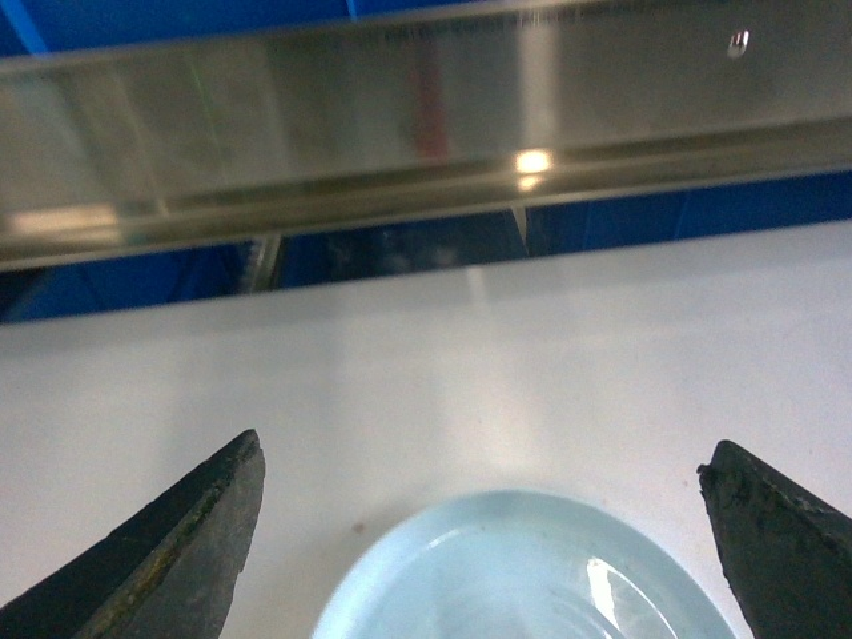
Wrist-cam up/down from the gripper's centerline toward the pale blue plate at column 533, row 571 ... down
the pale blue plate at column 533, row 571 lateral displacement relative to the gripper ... right: 0.036m
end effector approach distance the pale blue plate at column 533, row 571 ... 0.080m
